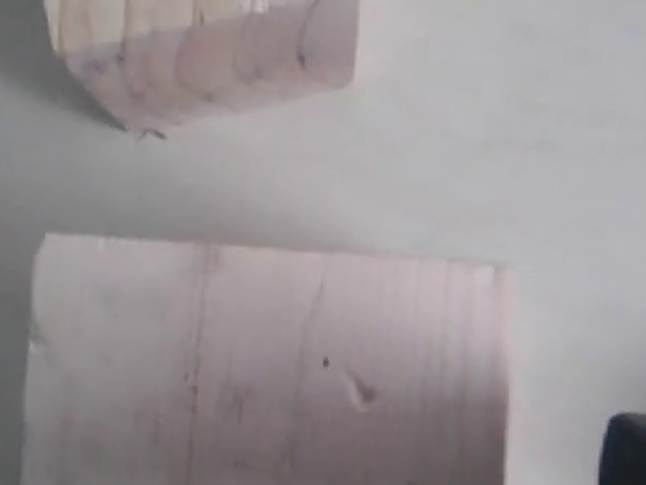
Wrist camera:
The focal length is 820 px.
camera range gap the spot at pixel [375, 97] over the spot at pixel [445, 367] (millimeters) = 85
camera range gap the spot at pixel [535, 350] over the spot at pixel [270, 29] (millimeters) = 44
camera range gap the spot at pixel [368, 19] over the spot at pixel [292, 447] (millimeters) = 88
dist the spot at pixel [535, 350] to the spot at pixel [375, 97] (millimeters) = 76
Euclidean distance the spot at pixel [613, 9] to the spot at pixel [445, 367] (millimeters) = 127
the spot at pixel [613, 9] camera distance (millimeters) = 216
